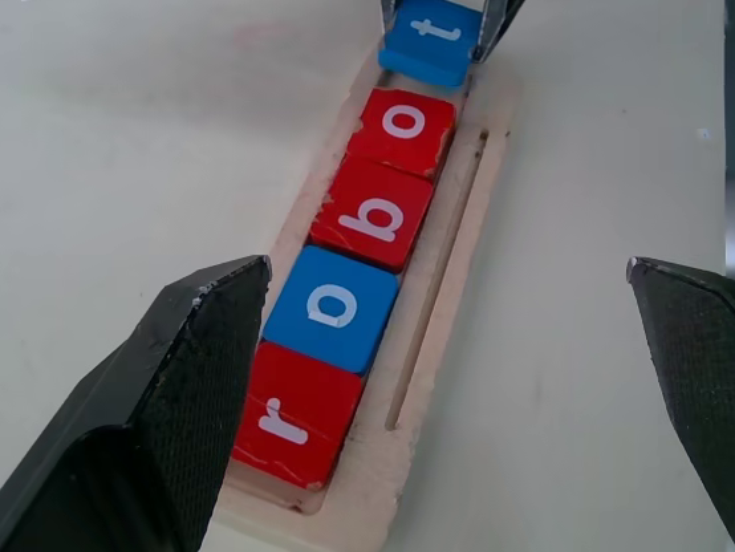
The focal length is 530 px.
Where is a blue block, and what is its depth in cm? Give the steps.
Location: (331, 312)
Opposite edges: (283, 289), (384, 328)
Size in pixels = √((384 − 283)² + (328 − 289)²) = 108 px
Physical size ≈ 3.1 cm
Depth = focal length × physical size ÷ size in pixels = 530 × 3.1 ÷ 108 = 15.2 cm
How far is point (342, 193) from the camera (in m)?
0.164
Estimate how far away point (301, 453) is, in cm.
13.2
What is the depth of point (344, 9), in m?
0.213
